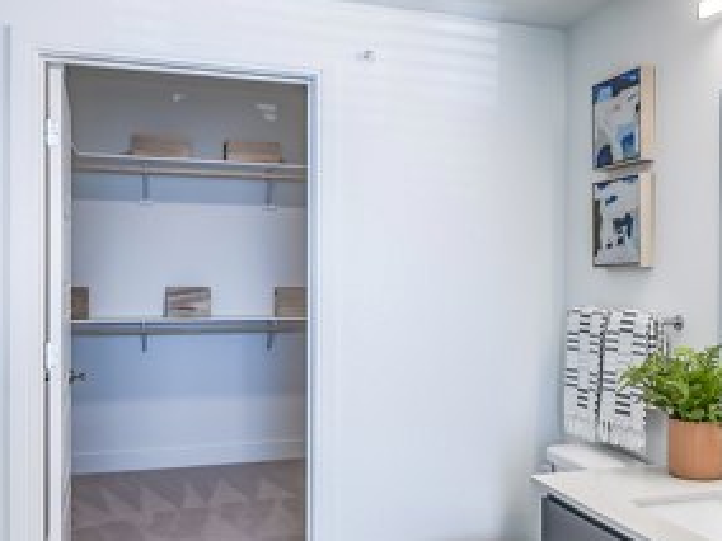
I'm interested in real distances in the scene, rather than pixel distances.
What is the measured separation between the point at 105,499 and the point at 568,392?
10.3 ft

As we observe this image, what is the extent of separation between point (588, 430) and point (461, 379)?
1.74 feet

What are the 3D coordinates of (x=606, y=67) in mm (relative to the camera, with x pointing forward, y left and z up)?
(2933, -879, 728)

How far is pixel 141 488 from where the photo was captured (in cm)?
528

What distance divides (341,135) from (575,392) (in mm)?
1224

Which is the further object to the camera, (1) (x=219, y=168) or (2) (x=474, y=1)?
(1) (x=219, y=168)

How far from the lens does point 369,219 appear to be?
3.02 m

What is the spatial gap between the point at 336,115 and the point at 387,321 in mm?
746

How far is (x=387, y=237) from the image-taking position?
3038mm

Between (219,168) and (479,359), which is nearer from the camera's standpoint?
(479,359)

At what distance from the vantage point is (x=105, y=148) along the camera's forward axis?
17.6 ft

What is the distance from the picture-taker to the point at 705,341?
7.75 ft

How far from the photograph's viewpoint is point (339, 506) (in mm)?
2983

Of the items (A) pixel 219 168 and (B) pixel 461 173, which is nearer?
(B) pixel 461 173

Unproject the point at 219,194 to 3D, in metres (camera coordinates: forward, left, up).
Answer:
(5.69, 0.90, 0.50)

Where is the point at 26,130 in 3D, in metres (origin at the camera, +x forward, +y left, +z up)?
(2.77, 1.01, 0.43)

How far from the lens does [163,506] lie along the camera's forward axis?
16.0 ft

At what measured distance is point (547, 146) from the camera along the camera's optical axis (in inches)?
126

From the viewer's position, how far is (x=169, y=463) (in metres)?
5.74

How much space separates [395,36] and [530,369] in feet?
4.39

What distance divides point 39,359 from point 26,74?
2.89 ft
